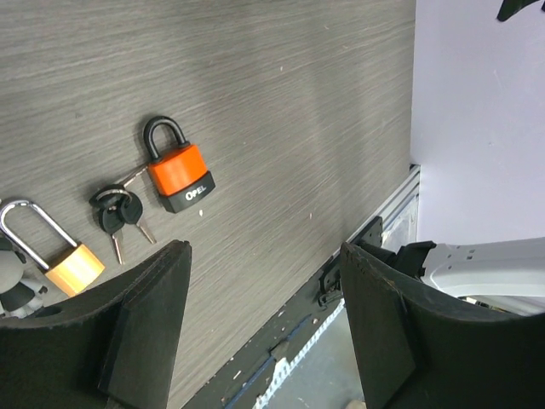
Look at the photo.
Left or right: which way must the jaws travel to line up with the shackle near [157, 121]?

Left.

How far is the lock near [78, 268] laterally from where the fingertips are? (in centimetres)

12.8 centimetres left.

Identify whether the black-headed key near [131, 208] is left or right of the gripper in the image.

Left.

